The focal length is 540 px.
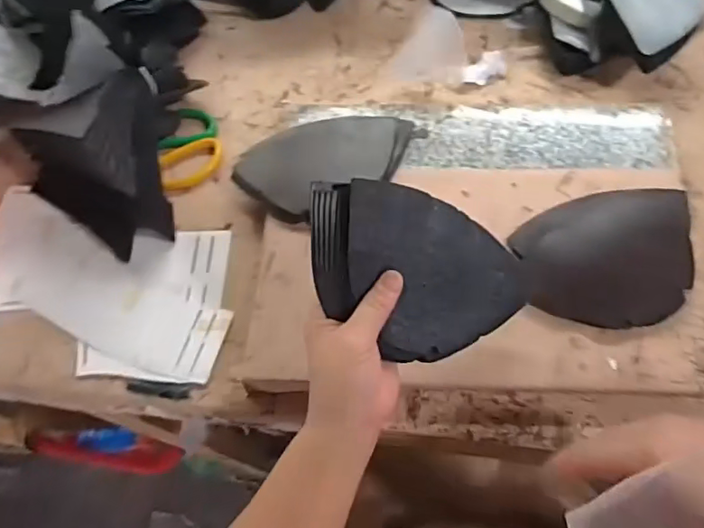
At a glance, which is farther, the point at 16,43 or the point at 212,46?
the point at 212,46

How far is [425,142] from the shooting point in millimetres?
547

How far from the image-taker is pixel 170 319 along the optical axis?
0.517 m

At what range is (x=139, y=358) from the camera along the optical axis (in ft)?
1.653

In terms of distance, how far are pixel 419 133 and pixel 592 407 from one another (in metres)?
0.309

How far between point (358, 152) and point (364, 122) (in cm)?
4.1

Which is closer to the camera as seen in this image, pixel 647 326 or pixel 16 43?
pixel 647 326

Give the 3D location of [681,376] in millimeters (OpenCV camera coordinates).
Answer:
(265, 91, 413)

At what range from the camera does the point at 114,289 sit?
53.8 centimetres

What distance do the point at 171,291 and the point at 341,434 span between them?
0.815 ft

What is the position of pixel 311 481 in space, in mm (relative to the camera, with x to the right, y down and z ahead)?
(-25, 143, 366)

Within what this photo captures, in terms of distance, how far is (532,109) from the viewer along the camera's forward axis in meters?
0.543

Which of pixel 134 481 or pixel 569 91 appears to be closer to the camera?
pixel 569 91

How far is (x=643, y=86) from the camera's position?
0.562 meters

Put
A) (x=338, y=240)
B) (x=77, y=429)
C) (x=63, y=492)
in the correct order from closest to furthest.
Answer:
(x=338, y=240)
(x=77, y=429)
(x=63, y=492)

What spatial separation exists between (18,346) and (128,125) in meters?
0.226

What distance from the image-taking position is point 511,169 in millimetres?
519

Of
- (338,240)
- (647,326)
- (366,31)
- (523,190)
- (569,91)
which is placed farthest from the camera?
(366,31)

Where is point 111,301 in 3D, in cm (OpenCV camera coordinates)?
(-22.2, 3.5, 53.2)

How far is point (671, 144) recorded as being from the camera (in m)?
0.502

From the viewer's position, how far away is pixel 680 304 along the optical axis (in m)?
0.431

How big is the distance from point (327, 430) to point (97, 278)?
30.3cm

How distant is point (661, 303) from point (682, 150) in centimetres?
19.9
